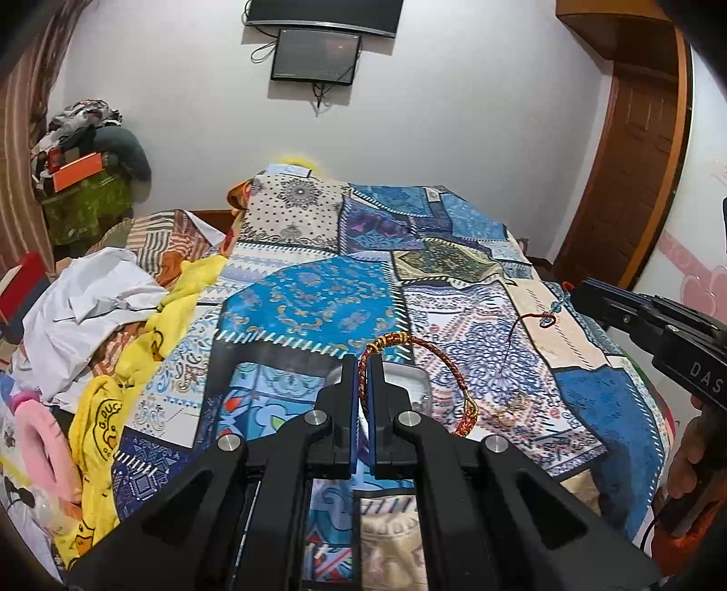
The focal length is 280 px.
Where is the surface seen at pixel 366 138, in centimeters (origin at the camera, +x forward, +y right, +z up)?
(131.0, 1.2, 81.1)

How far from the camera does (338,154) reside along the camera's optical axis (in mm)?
1343

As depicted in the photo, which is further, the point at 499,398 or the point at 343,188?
the point at 343,188

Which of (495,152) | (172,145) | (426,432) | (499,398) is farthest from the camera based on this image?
(495,152)

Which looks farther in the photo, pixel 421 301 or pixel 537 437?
pixel 421 301

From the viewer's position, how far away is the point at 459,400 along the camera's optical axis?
0.237 m

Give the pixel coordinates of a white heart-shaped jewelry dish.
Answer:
(409, 387)

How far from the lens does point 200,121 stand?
1.054 metres

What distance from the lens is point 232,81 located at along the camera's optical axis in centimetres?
97.0

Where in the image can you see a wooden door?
(636,172)

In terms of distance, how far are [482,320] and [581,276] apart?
196.5cm

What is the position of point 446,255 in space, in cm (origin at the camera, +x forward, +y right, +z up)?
(55.3, 16.7, 7.7)

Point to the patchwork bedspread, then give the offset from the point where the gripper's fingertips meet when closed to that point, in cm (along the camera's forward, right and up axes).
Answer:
(317,309), offset (20.8, -5.7, 1.4)

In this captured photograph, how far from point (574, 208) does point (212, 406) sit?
2.488 metres

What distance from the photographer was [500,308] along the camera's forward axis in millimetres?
343

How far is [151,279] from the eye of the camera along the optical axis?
56.9cm

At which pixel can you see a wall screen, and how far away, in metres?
(315,54), 0.927 metres

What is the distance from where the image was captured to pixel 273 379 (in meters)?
0.249

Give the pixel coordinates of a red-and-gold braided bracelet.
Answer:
(448, 363)

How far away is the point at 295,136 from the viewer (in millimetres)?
1238

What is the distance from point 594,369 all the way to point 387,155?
4.633ft

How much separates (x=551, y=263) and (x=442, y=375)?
7.713 ft
